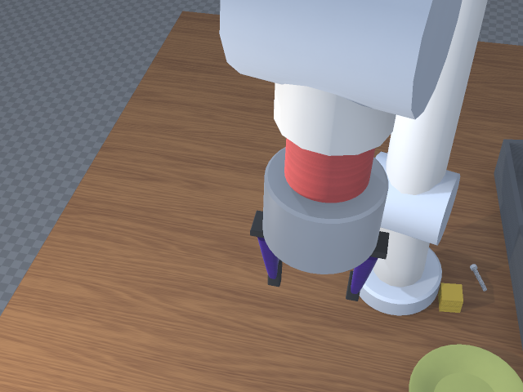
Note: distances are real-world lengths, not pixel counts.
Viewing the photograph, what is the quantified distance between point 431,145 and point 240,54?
1.500ft

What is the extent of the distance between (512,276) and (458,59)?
0.39 m

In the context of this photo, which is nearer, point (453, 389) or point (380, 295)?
point (453, 389)

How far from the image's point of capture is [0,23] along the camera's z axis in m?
2.70

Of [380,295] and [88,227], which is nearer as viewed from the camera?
[380,295]

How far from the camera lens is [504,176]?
103.2 centimetres

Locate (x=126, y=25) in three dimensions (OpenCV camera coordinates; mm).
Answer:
(-521, -656, 2643)

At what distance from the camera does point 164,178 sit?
1.13 metres

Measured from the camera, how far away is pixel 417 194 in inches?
31.40

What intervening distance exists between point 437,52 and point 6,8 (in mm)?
2758

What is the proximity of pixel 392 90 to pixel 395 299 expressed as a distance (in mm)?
632

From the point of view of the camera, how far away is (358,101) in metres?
0.34

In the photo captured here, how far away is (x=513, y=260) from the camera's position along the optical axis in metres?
0.96

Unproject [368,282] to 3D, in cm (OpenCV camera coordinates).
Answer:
(14.6, 11.7, 93.1)

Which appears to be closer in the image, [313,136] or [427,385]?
[313,136]

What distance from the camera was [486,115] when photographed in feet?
3.94

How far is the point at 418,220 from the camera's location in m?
0.80
